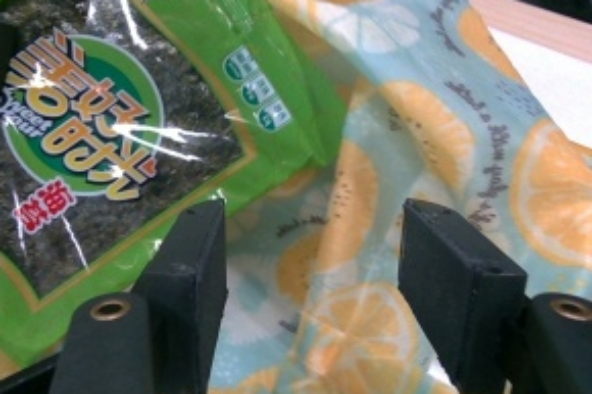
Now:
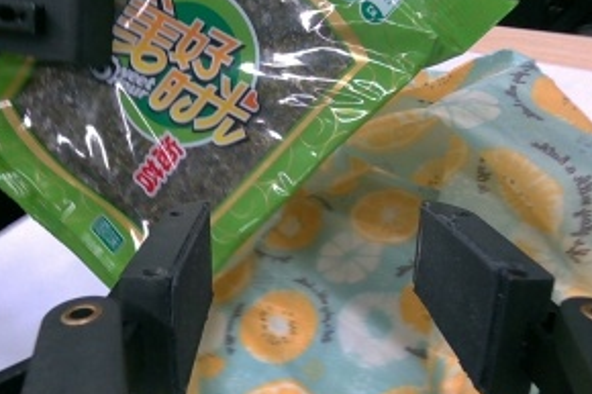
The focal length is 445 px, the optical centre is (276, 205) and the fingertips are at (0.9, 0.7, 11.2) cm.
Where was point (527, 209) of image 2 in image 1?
[432, 159]
